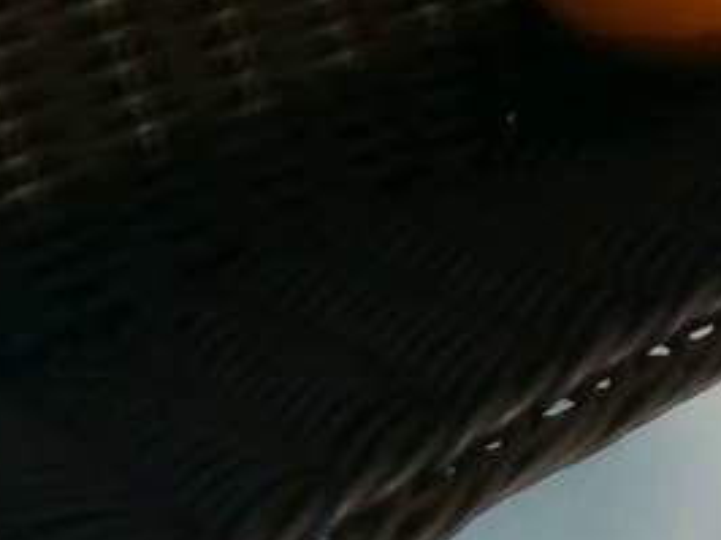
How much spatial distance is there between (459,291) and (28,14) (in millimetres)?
72

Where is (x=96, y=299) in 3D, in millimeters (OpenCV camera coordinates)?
(-39, 4, 207)

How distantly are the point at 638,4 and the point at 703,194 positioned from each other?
39 millimetres

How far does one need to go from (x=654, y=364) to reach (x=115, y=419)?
71 mm

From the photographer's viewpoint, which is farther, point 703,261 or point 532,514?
point 532,514

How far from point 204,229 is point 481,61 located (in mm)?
56

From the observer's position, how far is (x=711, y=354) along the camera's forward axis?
17.6 centimetres

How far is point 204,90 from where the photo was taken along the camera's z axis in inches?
8.33

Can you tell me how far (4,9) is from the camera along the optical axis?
0.644 feet

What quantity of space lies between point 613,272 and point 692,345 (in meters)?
0.015

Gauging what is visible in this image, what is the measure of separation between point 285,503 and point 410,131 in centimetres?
8.7

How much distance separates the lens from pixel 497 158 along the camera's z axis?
0.756 ft

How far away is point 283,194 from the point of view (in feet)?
0.719

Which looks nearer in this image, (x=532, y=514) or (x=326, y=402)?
(x=326, y=402)

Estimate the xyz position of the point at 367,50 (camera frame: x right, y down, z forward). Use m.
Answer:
(0.001, -0.035, 0.224)

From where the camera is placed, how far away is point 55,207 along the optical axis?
0.666 feet

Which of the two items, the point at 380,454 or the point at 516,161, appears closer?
the point at 380,454

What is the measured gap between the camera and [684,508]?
27.6 centimetres

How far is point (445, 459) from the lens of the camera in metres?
0.162

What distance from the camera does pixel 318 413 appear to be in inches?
6.79

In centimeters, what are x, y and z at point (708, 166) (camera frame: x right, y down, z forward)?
(5.1, -1.5, 20.5)
